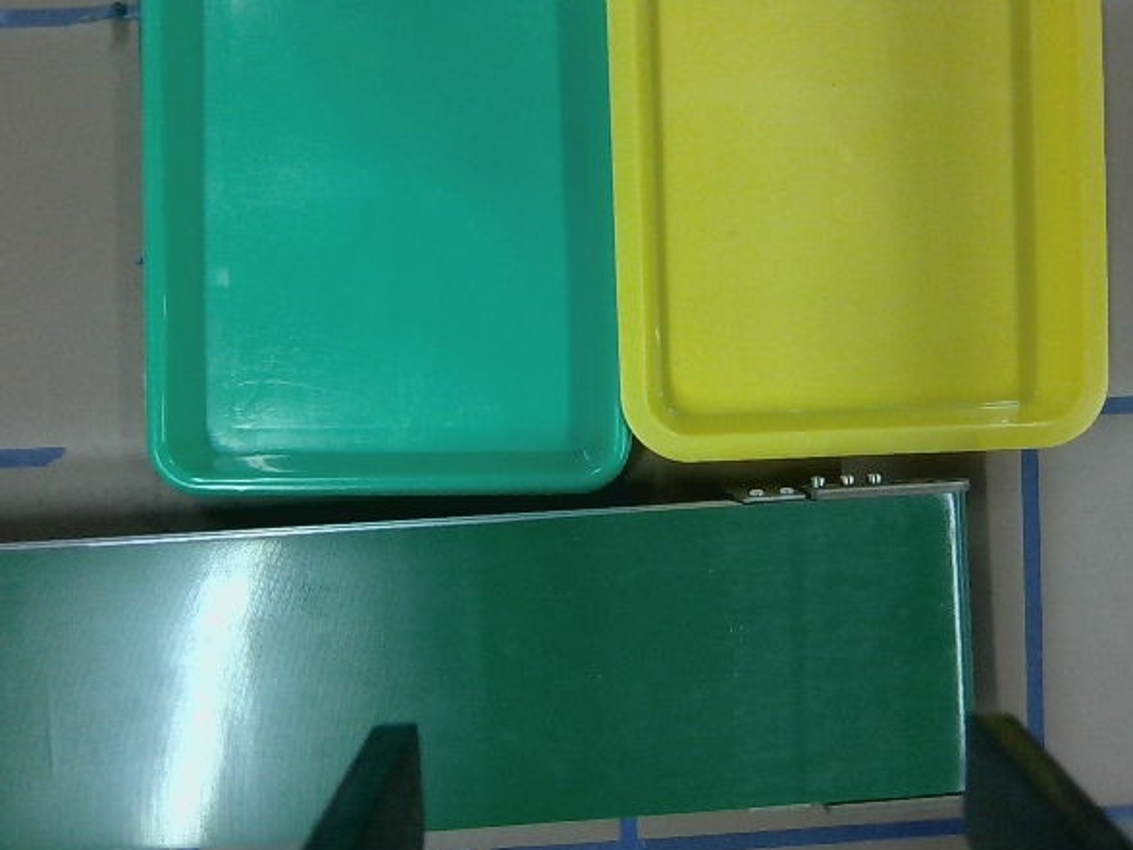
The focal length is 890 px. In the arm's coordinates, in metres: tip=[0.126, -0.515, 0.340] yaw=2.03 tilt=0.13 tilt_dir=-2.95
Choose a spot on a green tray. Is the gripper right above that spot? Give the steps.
Green tray: at (382, 305)
Going straight down, the gripper lands at: (629, 554)
Error right in the picture ≈ -0.132 m
Error up in the picture ≈ 0.133 m
Picture right, in the arm's axes = (cos(yaw), sin(yaw)) = (cos(2.03), sin(2.03)) = (-0.443, 0.896)
Picture up, in the arm's axes = (-sin(yaw), cos(yaw)) = (-0.896, -0.443)
Move = error right × picture right + error up × picture up = -0.132 × (-0.443, 0.896) + 0.133 × (-0.896, -0.443) = (-0.061, -0.177) m
Goal = tip + move = (0.126, -0.515) + (-0.061, -0.177) = (0.065, -0.692) m
Length of the move = √((-0.061)² + (-0.177)²) = 0.187 m
Lined up (within 0.02 m)? 0.187 ≥ 0.02, so no
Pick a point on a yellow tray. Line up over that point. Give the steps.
Yellow tray: at (858, 137)
Going straight down, the gripper lands at: (629, 554)
Error right in the picture ≈ 0.136 m
Error up in the picture ≈ 0.224 m
Picture right, in the arm's axes = (cos(yaw), sin(yaw)) = (cos(2.03), sin(2.03)) = (-0.443, 0.896)
Picture up, in the arm's axes = (-sin(yaw), cos(yaw)) = (-0.896, -0.443)
Move = error right × picture right + error up × picture up = 0.136 × (-0.443, 0.896) + 0.224 × (-0.896, -0.443) = (-0.261, 0.023) m
Goal = tip + move = (0.126, -0.515) + (-0.261, 0.023) = (-0.135, -0.492) m
Length of the move = √((-0.261)² + 0.023²) = 0.262 m
Lined up before moving (within 0.02 m)? 0.262 ≥ 0.02, so no
